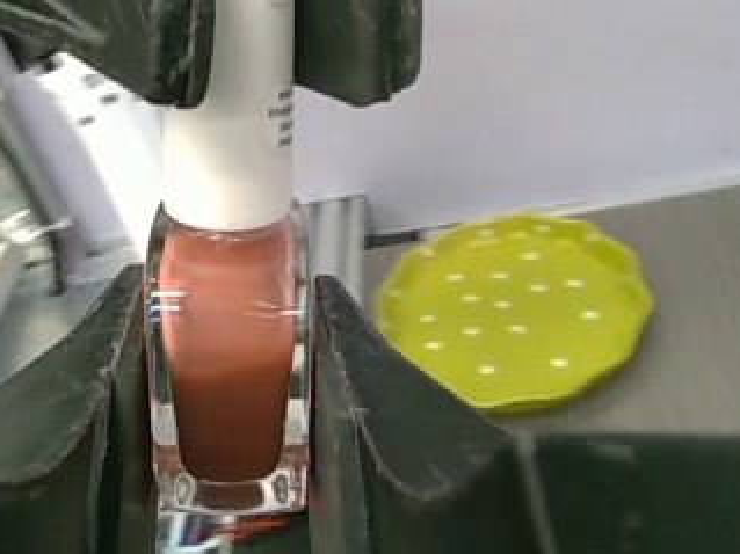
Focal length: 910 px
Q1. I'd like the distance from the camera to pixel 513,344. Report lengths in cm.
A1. 67.4 centimeters.

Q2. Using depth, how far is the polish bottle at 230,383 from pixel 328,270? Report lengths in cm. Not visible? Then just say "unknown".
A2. 68.4 centimeters.

